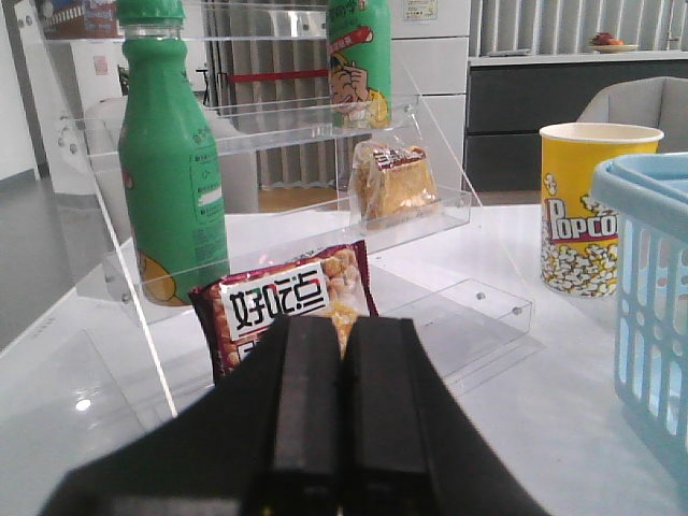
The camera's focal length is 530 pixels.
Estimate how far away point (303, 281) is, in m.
0.38
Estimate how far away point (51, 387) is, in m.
0.47
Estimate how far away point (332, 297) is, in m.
0.39
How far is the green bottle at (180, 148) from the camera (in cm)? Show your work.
Real span ~ 6.3 cm
Edge pixels: (119, 157), (215, 143)
Span in the image = sqrt((215 - 119)**2 + (157 - 143)**2) = 97 px
Depth = focal length * real span / span in the image = 530 * 6.3 / 97 = 34.4 cm
